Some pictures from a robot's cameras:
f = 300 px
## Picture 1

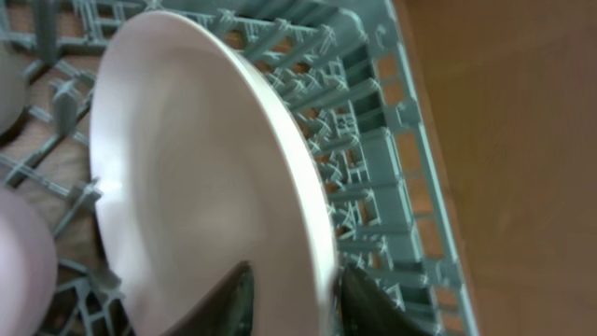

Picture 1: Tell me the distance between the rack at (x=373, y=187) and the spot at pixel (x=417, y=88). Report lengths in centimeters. 26.7
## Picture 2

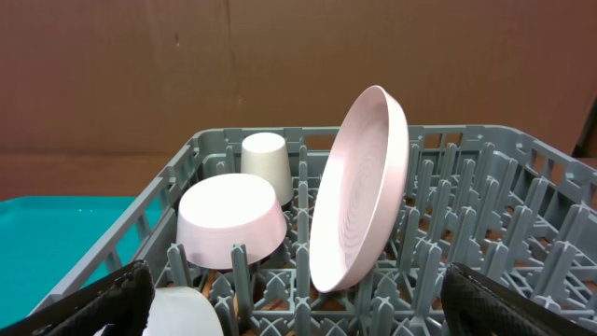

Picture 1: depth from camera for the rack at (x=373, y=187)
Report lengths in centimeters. 38.3
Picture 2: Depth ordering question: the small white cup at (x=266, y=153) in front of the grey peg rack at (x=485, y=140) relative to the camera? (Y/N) Y
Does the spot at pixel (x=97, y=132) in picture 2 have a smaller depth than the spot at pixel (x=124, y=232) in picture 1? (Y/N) N
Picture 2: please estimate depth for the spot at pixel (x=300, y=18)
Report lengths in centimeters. 51.5
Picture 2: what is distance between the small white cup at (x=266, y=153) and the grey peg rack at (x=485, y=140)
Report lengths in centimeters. 34.8
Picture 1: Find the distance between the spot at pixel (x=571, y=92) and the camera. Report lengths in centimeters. 40.1
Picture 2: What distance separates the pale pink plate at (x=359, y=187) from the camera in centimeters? 29.5
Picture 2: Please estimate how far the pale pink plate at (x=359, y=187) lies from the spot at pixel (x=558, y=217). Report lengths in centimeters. 27.4
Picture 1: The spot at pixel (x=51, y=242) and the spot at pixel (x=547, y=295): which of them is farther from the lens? spot at pixel (x=547, y=295)
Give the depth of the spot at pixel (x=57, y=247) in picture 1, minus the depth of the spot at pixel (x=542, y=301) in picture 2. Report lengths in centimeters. -5.0
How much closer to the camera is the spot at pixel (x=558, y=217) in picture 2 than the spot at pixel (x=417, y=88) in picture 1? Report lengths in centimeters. 18.1
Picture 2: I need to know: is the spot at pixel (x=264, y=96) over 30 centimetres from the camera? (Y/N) Y
